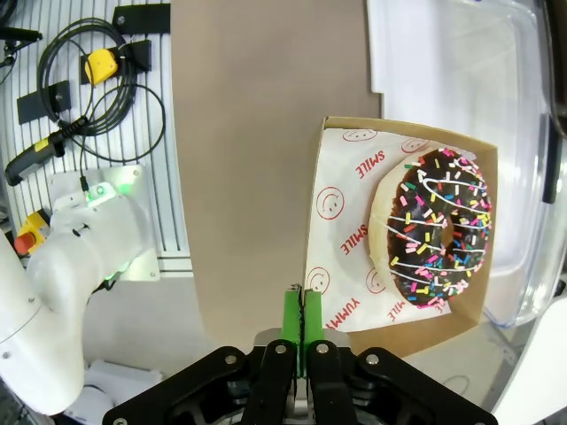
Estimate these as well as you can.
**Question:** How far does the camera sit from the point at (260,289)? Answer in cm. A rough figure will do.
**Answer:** 48

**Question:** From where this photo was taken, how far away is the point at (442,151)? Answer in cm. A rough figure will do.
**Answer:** 15

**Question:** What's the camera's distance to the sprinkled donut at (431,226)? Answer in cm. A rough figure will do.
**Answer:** 15

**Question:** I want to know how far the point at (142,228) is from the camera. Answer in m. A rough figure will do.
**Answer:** 0.57

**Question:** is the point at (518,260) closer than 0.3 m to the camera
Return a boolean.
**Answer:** false

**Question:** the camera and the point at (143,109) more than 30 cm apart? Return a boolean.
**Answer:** true

